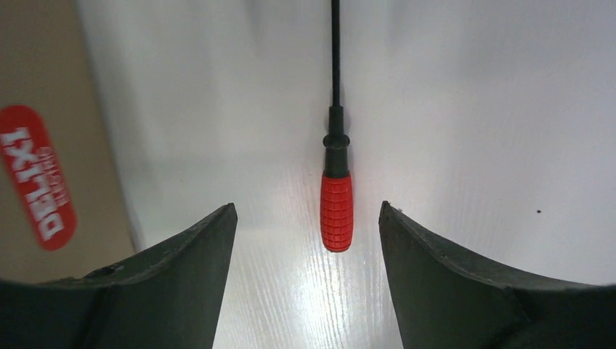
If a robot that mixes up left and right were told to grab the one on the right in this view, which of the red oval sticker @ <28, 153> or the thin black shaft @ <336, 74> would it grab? The red oval sticker
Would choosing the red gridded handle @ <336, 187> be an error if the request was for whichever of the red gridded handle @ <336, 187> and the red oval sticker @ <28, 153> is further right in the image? No
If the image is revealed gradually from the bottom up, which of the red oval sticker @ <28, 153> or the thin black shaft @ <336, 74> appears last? The thin black shaft
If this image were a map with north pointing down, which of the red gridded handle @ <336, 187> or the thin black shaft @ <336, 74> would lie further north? The red gridded handle
